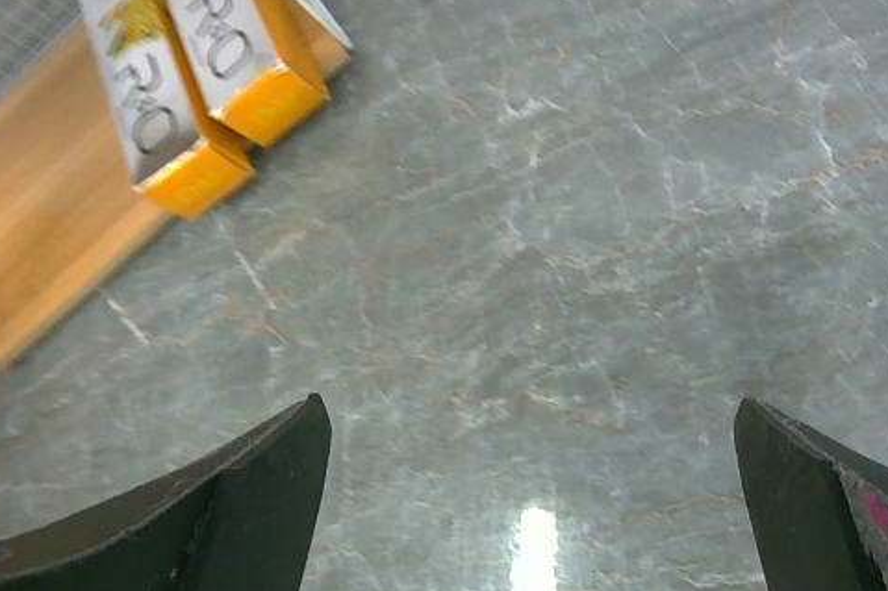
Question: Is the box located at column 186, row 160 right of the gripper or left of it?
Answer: Left

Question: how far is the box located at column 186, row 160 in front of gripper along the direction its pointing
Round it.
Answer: Approximately 22 centimeters

